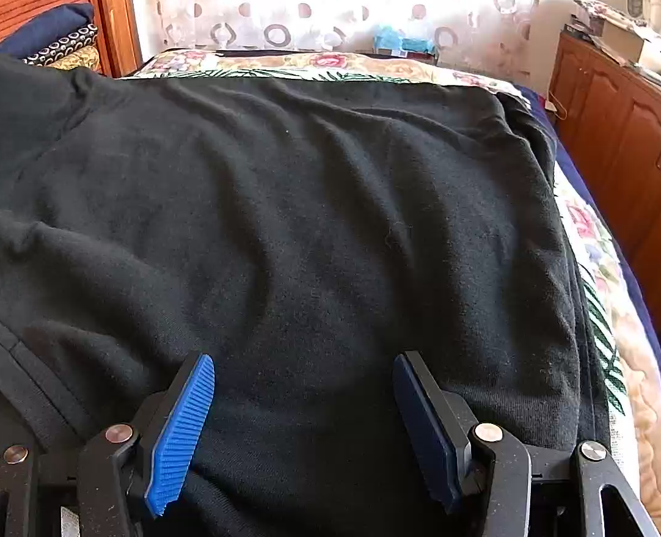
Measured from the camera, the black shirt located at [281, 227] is 6.3 inches away.
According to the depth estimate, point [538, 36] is 58.8 inches from the camera.
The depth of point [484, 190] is 7.0 inches.
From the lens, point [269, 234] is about 6.1 inches away.
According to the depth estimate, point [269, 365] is 4.8 inches from the camera.
